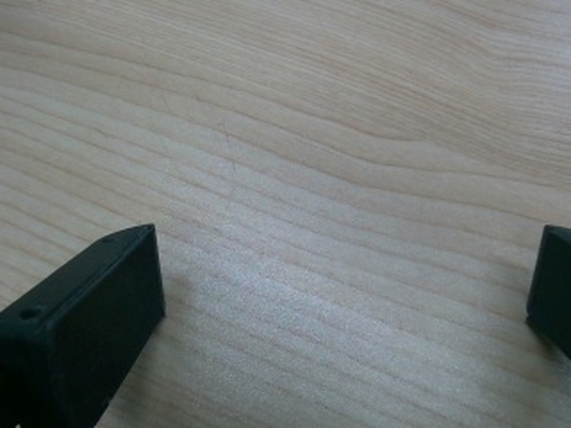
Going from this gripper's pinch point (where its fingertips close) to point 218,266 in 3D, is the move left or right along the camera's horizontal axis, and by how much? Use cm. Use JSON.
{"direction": "left", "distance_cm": 3.4}

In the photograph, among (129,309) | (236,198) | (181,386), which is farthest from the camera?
(236,198)

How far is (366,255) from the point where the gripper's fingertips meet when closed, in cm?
1.0

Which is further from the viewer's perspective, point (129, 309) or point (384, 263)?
point (384, 263)

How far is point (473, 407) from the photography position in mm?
89

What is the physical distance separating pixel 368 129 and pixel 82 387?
0.333ft

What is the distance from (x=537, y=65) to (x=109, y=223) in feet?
0.501

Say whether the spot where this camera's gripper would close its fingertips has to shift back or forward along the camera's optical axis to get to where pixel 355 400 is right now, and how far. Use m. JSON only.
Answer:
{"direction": "back", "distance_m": 0.020}

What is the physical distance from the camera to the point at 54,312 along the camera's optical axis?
0.189 feet

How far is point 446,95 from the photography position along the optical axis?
0.128m

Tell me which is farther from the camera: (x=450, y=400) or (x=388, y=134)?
(x=388, y=134)

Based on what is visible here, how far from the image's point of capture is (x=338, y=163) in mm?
120

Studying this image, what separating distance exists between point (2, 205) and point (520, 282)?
0.152 m

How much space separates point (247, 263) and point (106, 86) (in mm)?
85

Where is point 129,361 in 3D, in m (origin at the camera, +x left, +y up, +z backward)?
(0.029, -0.028, -0.075)

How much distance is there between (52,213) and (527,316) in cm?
13.7

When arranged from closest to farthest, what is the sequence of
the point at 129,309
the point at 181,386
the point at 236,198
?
the point at 129,309 → the point at 181,386 → the point at 236,198

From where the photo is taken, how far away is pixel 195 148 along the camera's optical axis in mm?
126

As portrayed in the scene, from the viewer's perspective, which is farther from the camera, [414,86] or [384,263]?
[414,86]

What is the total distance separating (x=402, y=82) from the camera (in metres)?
0.132

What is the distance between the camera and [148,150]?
0.127 m

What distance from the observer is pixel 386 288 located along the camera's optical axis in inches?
4.04

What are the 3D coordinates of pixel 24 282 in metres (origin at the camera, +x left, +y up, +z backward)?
(0.072, -0.019, -0.111)

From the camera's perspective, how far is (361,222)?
111 mm

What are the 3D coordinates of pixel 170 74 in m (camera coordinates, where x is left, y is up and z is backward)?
(0.041, 0.050, -0.141)

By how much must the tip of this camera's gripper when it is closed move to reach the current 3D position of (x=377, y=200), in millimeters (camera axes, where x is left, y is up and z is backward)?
(-11, 10, -2)
